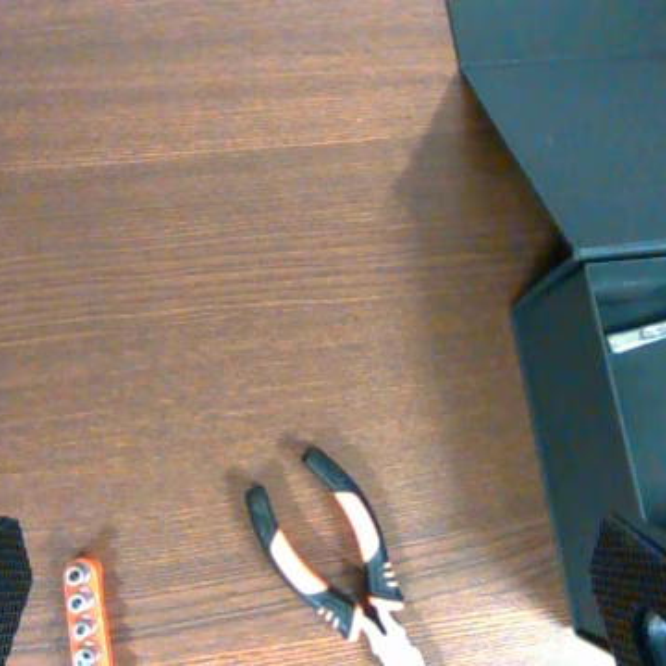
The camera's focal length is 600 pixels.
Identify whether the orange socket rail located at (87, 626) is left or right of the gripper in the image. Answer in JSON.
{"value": "left"}
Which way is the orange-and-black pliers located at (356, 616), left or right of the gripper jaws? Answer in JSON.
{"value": "right"}
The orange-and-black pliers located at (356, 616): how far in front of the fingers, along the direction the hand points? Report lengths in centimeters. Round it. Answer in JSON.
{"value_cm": 13}
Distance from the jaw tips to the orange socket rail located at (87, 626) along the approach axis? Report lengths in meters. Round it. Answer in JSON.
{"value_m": 0.13}
